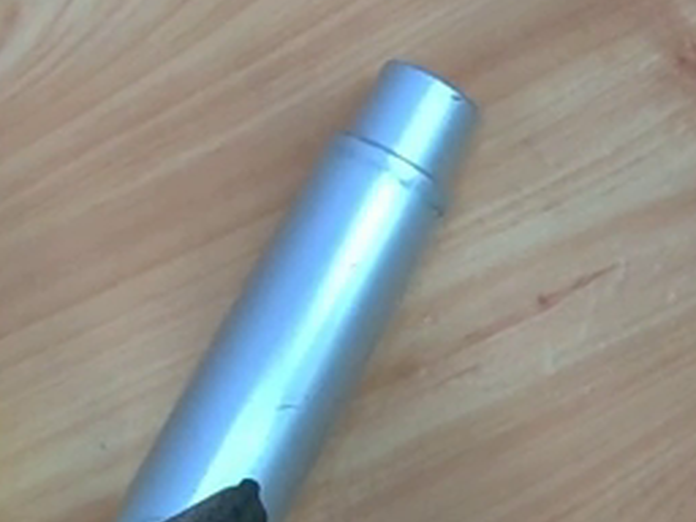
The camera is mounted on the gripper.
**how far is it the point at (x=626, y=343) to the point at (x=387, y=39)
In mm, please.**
Around 94 mm.

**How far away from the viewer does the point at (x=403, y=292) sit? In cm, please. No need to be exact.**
27 cm from the camera.

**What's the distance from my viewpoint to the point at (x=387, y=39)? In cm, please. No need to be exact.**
The point at (x=387, y=39) sits about 30 cm away.

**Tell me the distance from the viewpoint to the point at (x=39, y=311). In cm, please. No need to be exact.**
About 30 cm.

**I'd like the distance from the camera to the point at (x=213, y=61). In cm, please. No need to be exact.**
30 cm.

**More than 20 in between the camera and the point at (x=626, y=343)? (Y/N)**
N

